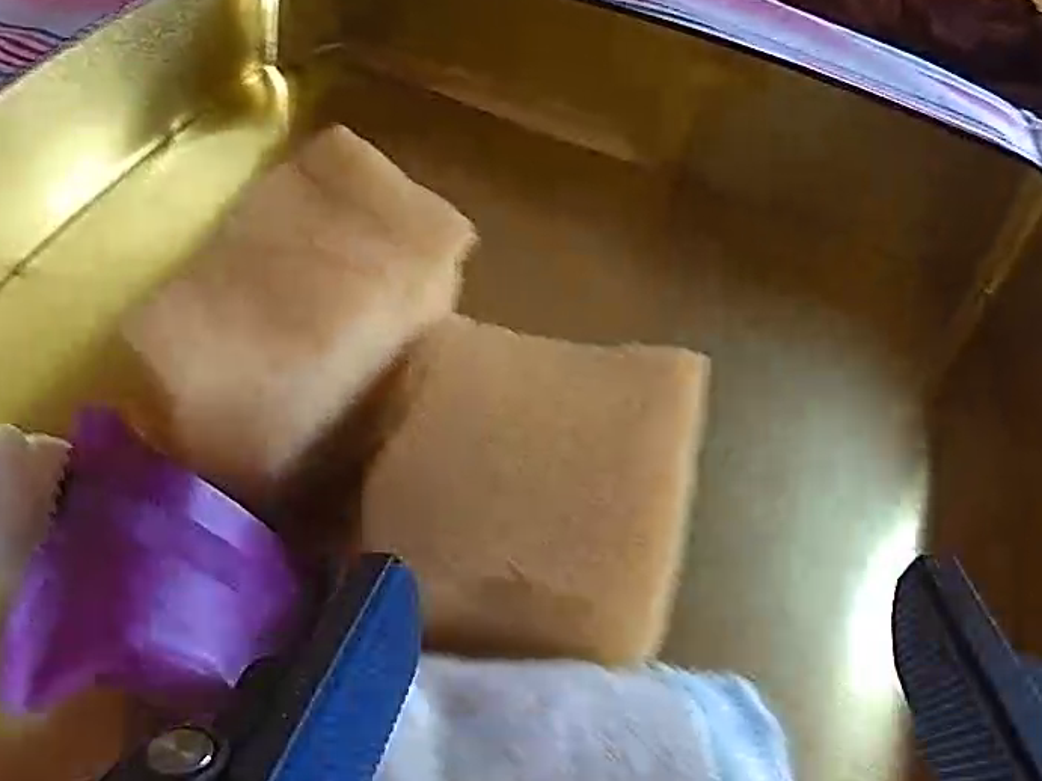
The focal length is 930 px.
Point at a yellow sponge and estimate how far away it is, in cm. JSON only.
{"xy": [536, 474], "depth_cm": 15.6}
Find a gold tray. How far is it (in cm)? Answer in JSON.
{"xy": [887, 296], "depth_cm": 29.2}
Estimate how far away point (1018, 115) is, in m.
0.450
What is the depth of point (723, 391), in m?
0.243
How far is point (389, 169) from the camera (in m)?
0.167
